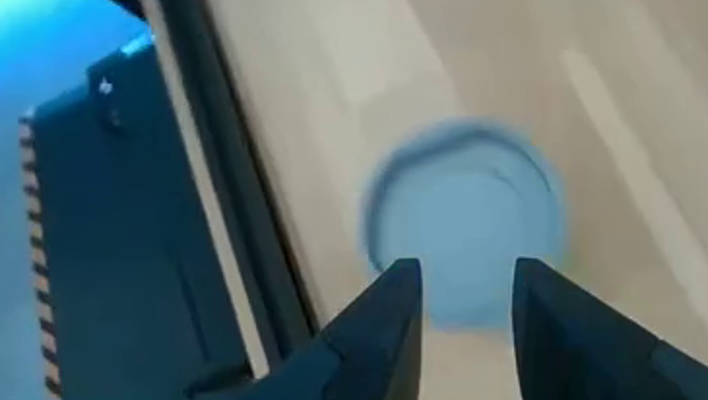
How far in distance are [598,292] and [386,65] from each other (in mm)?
141

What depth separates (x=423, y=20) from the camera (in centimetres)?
29.6

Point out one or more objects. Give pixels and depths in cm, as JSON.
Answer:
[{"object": "black frame rail", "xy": [198, 111], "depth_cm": 31.1}]

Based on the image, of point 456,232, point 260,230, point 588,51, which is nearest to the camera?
point 456,232

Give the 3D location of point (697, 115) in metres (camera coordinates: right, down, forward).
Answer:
(0.140, -0.034, 0.244)

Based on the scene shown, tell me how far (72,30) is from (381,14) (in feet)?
4.913

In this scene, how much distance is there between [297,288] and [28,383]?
133.4 cm

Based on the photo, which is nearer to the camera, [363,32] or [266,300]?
[266,300]

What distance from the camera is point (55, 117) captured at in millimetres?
1401

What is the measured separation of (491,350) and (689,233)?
0.299 feet

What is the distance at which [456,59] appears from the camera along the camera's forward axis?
28.6 centimetres

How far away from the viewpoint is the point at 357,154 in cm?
29.3

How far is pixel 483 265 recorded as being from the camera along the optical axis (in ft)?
0.601

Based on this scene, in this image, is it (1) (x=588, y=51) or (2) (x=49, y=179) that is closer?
(1) (x=588, y=51)

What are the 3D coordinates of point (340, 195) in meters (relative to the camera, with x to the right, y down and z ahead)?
(-0.006, -0.003, 0.292)

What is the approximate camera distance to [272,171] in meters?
0.307

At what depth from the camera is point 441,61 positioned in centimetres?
28.9

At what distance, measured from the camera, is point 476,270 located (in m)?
0.184
